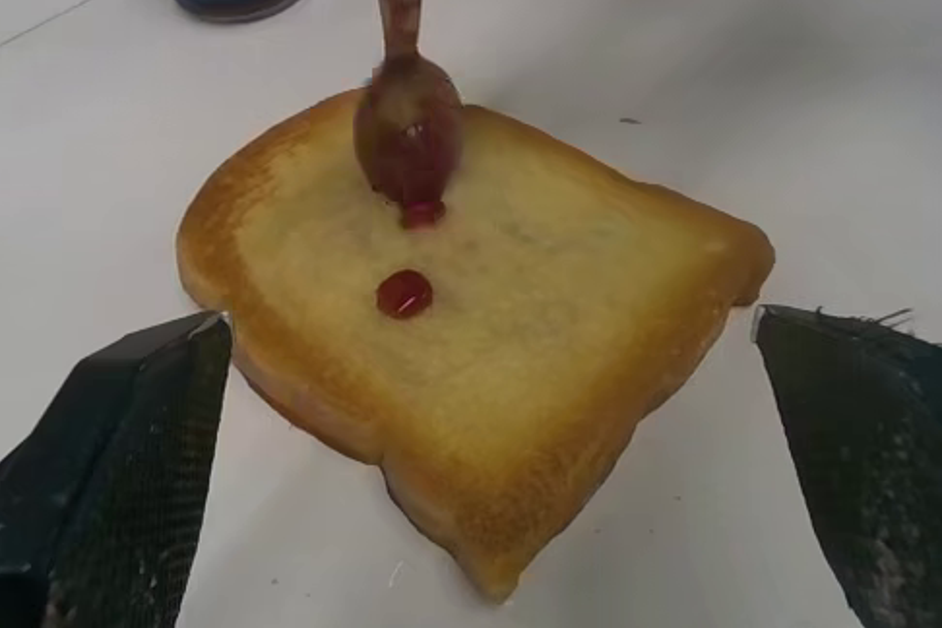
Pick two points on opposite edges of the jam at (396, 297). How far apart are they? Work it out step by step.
Physical span ≈ 1.4 cm
Endpoints: (378, 307), (430, 281)
Apparent span = √((430 - 378)² + (307 - 281)²) = 58 px
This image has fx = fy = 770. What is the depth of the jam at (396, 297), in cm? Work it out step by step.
Depth = focal length × physical span / apparent span = 770 × 1.4 / 58 = 18.6 cm
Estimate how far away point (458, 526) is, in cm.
15.1
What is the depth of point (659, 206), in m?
0.202
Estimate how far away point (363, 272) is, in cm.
19.4
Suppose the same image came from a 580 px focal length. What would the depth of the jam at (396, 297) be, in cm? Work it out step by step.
Depth = focal length × physical span / apparent span = 580 × 1.4 / 58 = 14.0 cm
